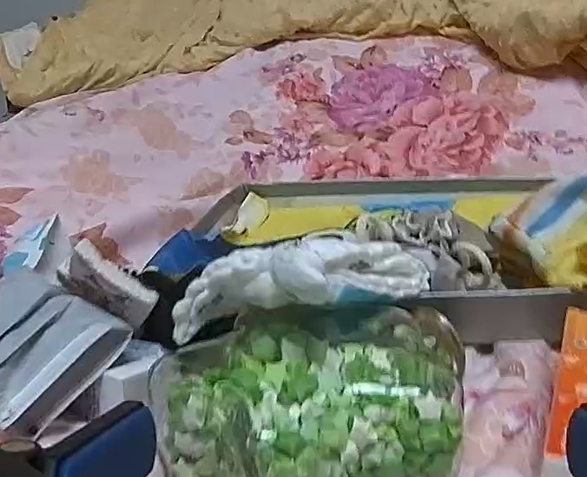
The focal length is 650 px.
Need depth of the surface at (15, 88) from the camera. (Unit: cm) Approx. 83.9 cm
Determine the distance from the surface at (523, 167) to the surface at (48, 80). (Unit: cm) Approx. 64.5 cm
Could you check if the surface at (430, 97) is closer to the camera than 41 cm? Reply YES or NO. NO
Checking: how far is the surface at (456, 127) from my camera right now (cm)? Approx. 73.5 cm
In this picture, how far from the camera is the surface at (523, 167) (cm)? Approx. 66.7 cm
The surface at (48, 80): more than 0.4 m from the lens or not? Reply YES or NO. YES
